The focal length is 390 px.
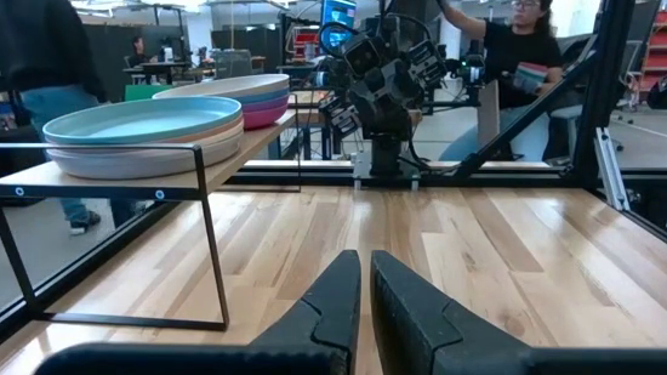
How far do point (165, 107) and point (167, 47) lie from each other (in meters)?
3.620

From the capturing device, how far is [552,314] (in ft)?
1.248

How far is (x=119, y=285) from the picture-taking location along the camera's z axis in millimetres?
447

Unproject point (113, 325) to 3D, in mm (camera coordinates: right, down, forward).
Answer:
(-217, 136, 379)

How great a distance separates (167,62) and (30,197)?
3610mm

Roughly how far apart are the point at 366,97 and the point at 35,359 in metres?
0.480

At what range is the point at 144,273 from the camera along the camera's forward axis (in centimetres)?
47.3

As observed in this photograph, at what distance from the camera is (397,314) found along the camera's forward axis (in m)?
0.075

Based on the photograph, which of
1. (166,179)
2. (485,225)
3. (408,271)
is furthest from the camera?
(485,225)

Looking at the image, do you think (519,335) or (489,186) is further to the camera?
(489,186)

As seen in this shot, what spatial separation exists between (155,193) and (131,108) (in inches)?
7.89

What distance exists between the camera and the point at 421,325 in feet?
0.212

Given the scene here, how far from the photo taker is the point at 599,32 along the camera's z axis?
2.109 ft

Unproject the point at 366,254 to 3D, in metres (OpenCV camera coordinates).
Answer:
(0.043, 0.087, 0.508)

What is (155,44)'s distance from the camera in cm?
362.9

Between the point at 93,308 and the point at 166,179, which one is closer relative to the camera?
the point at 166,179

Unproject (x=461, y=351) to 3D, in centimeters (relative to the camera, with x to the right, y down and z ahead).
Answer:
(1.9, 2.4, 5.6)

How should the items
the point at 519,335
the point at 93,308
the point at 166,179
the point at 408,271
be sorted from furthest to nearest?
1. the point at 93,308
2. the point at 519,335
3. the point at 166,179
4. the point at 408,271

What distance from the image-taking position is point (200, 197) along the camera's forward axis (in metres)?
0.317

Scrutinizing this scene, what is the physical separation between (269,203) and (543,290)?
44.2cm

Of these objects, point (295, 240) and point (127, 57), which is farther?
point (127, 57)

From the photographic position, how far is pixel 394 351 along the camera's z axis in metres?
0.078

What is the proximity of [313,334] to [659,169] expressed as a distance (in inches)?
35.52
